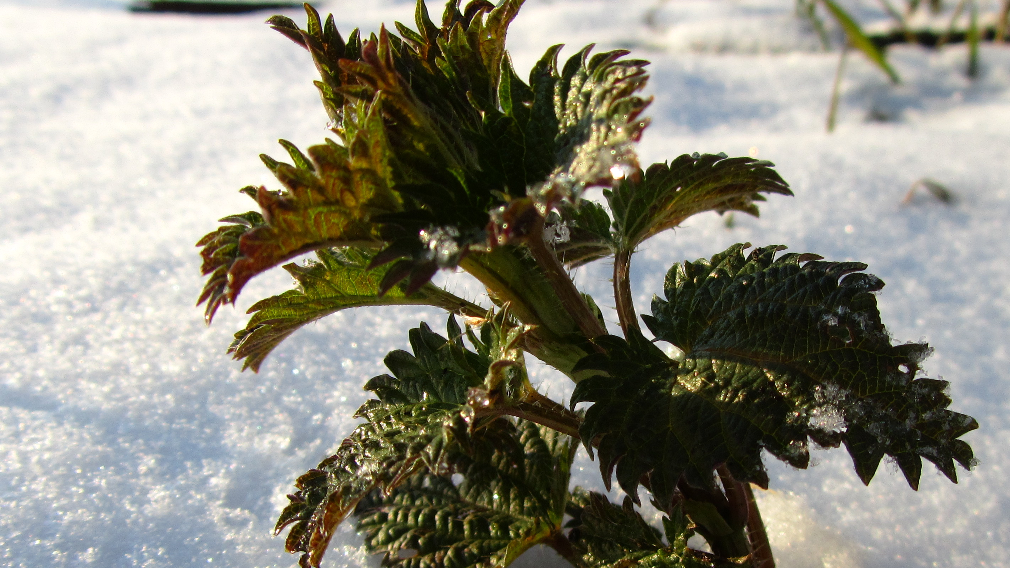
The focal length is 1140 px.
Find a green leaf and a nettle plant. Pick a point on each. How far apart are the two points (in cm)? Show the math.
Green leaf: at (762, 377), depth ~ 15.2 cm
Nettle plant: at (629, 383), depth ~ 15.5 cm
Difference across the image ~ 1.8 cm
Depth difference = 15.5 - 15.2 = 0.3 cm
Straight-line distance = sqrt(difference across the image**2 + depth difference**2) = sqrt(1.8**2 + 0.3**2) = 1.8 cm
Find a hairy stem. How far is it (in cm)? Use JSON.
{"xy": [753, 525], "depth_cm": 17.2}
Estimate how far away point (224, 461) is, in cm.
20.4
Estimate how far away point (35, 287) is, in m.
0.24
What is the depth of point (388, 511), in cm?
18.5
